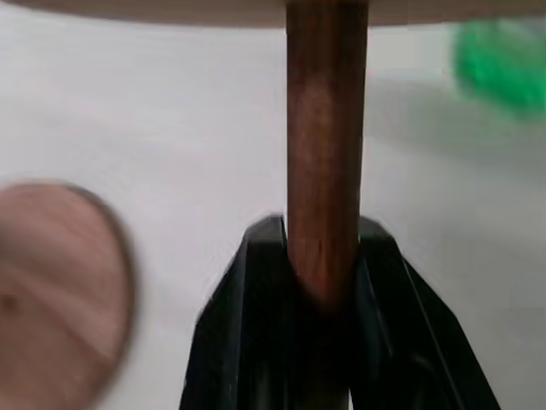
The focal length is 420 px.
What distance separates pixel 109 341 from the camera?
0.220 metres

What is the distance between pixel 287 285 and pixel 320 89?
0.105ft

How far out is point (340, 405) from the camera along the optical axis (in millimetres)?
75

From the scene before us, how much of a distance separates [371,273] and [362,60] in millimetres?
34

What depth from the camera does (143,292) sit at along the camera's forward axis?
0.229 metres

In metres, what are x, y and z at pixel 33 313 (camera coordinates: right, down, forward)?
(-0.132, 0.060, 0.232)

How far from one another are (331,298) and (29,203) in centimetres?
23.3

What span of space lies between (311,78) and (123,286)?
0.190 m

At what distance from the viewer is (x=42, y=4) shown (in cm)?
6.4

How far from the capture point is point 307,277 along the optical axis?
0.071 meters

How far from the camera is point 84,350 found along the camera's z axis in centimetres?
22.2

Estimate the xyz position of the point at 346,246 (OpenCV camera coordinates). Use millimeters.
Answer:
(12, 7, 70)

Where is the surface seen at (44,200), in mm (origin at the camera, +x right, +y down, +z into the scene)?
(-134, -3, 243)

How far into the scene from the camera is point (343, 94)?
0.216ft

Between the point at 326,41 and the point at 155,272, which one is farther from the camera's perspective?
the point at 155,272

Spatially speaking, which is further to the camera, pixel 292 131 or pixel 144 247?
pixel 144 247

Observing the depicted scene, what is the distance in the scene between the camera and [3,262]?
0.243 metres

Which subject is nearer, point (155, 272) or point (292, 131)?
point (292, 131)

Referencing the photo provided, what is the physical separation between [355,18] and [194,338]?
2.17 inches

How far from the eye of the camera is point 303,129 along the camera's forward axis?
68 mm

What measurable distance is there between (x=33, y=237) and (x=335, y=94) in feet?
0.760
